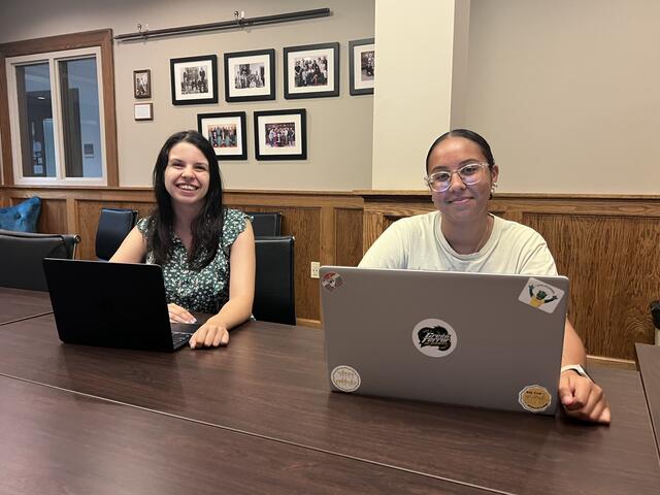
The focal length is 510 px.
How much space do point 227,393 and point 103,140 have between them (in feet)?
12.0

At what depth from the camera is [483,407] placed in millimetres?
841

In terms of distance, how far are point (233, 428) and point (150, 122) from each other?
3471mm

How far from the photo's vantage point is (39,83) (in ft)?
14.2

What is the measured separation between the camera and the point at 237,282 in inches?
61.3

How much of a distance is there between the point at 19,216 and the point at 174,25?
6.87 ft

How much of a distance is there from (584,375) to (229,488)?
62 centimetres

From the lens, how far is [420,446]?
74 cm

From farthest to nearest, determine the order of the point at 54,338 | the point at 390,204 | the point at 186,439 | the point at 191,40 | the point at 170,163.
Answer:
the point at 191,40 > the point at 390,204 > the point at 170,163 > the point at 54,338 > the point at 186,439

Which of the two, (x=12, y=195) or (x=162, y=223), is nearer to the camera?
(x=162, y=223)

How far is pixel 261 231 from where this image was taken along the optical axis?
284 centimetres

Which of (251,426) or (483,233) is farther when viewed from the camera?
(483,233)

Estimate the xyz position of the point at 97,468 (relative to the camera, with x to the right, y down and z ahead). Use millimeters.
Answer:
(-313, 297, 680)

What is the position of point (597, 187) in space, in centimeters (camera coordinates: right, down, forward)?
(139, -31, 262)

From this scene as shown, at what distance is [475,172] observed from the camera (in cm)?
133

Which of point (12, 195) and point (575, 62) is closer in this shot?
point (575, 62)

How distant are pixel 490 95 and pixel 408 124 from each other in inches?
27.3

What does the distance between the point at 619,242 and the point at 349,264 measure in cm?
152

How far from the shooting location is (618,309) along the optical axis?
2553 millimetres

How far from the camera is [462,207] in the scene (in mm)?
1333

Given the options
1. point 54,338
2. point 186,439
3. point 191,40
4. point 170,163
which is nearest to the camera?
point 186,439

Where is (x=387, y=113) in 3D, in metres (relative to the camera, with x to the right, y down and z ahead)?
(0.27, -0.64, 2.41)

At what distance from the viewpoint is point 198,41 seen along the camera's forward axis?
11.6ft
